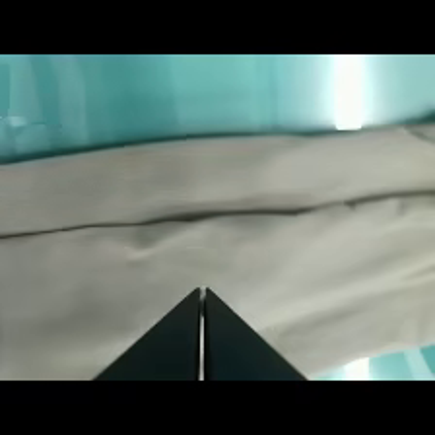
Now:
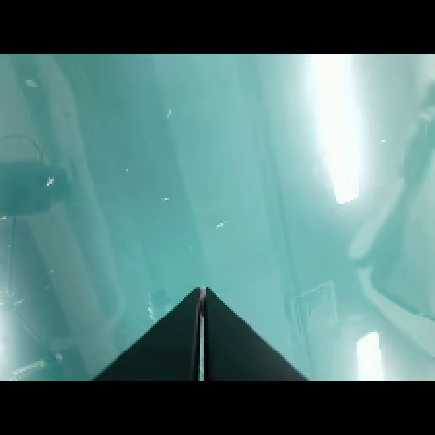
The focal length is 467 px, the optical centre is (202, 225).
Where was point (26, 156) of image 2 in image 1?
out of view
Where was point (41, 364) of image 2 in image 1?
out of view
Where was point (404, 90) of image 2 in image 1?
out of view
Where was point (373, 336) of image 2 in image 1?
out of view
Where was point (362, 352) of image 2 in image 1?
out of view
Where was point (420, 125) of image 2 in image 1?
out of view
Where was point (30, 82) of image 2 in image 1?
out of view
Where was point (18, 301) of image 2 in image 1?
out of view
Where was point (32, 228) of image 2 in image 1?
out of view
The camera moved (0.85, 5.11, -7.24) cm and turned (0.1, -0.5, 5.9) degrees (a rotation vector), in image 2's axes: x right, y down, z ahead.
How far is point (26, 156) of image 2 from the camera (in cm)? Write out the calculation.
Match in image 1: out of view, so can't triangulate
Estimated depth: about 30.3 cm
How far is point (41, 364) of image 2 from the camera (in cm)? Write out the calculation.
Match in image 1: out of view, so can't triangulate
Estimated depth: about 33.9 cm
